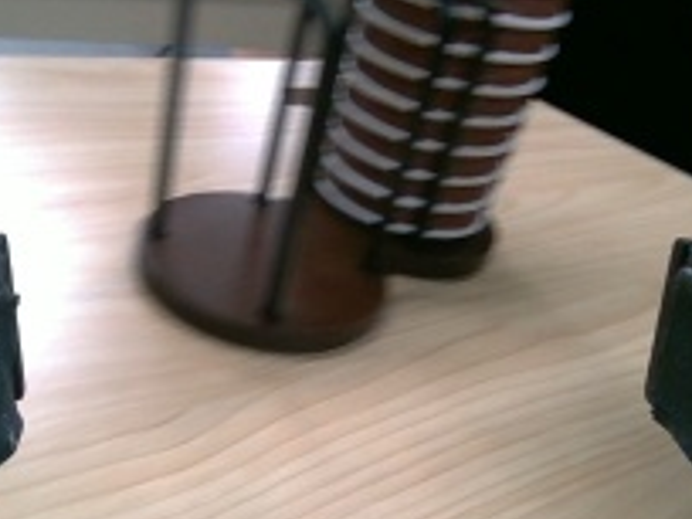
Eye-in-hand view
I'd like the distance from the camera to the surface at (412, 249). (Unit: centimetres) It's roughly 34.6 cm from the lens.
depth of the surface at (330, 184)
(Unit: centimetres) It's roughly 36.3 cm from the lens.
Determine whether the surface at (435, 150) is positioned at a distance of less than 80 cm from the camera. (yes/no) Yes.
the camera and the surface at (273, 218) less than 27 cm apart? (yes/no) No.
